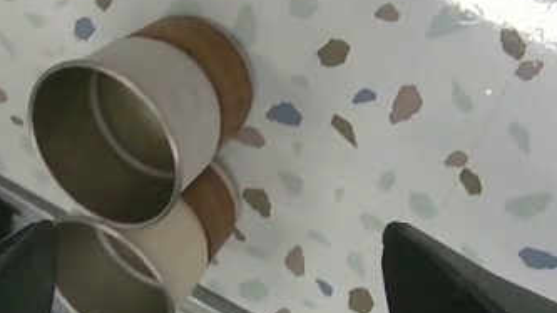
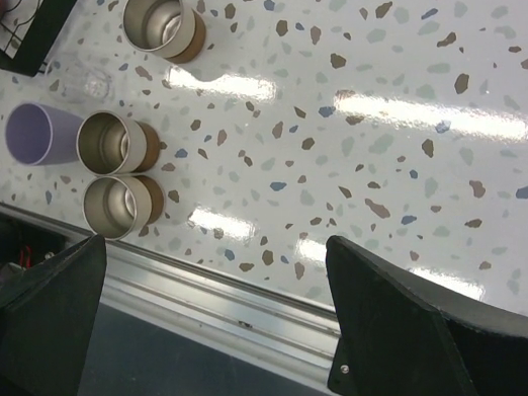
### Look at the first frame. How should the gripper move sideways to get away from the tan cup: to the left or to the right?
right

